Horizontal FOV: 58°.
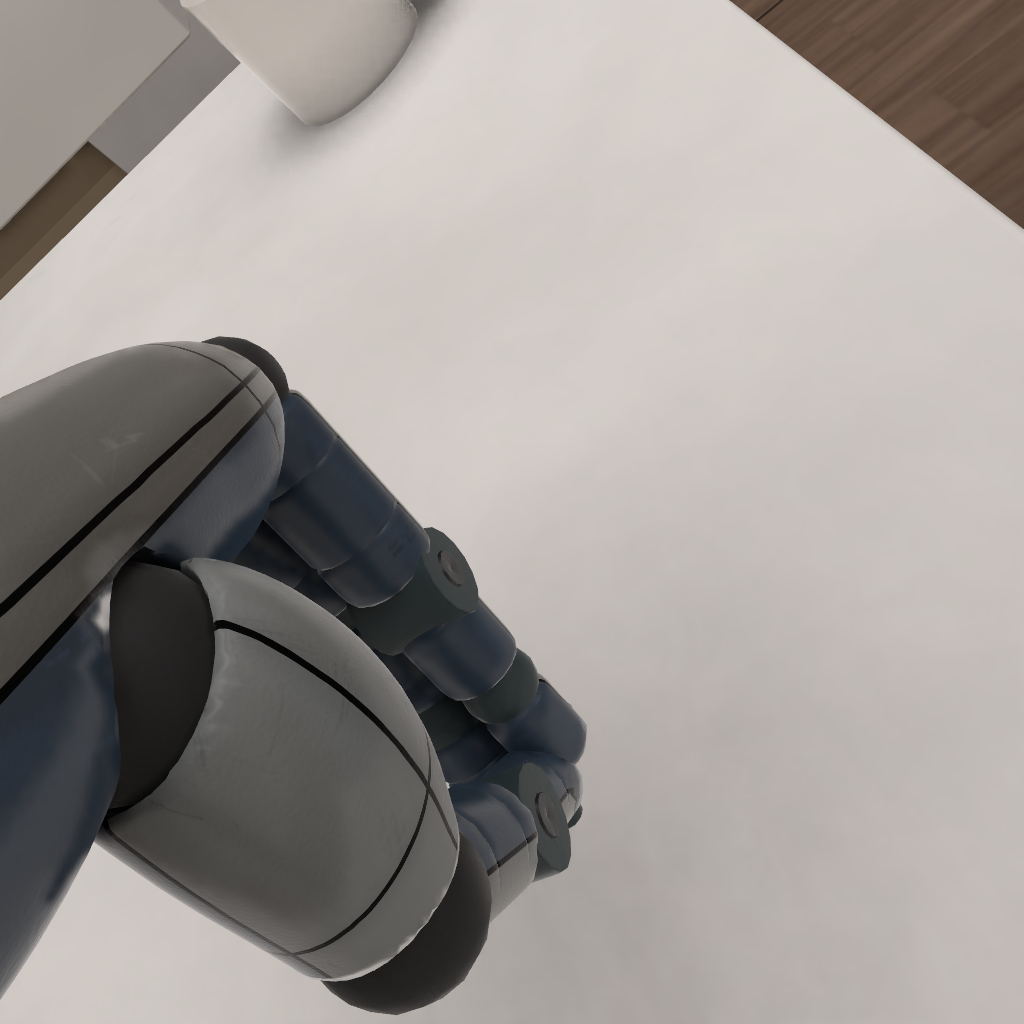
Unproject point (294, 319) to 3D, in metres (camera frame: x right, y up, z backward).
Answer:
(-0.102, 0.091, -0.434)

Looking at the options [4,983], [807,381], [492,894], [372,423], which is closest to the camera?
[4,983]

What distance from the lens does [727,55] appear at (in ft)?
1.102

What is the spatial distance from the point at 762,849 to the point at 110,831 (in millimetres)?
157

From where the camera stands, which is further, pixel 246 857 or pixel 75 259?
pixel 75 259

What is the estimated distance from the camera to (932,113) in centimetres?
127.0

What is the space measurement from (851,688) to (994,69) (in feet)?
4.415

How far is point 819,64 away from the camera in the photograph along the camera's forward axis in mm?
1448

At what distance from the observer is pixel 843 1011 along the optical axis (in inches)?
7.02

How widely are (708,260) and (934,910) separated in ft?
0.642

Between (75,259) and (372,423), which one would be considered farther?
(75,259)

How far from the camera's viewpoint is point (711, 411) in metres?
0.265

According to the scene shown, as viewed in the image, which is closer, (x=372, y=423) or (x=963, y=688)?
(x=963, y=688)

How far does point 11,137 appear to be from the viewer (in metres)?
1.004

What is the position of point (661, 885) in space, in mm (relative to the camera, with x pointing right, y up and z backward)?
(34, -85, -210)

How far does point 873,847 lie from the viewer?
18.8 cm

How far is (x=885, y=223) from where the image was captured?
260mm

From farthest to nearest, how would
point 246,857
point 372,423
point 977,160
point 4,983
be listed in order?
point 977,160 → point 372,423 → point 246,857 → point 4,983

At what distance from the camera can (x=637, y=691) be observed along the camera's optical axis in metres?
0.237

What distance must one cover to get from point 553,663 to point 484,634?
0.360ft

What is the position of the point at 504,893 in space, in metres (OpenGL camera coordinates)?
(-0.001, -0.050, -0.120)

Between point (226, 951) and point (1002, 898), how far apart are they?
215mm

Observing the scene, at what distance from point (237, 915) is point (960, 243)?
0.780ft
